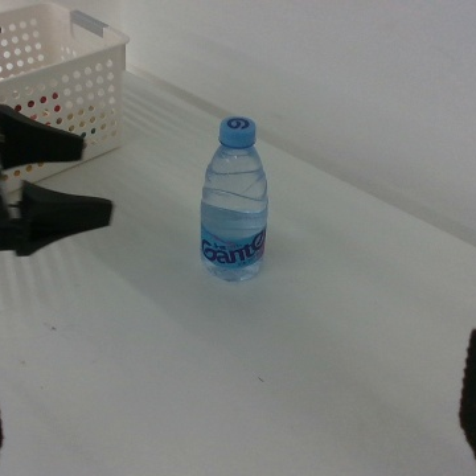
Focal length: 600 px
Q1. Does the photo show a bottle? Return a boolean.
A1. true

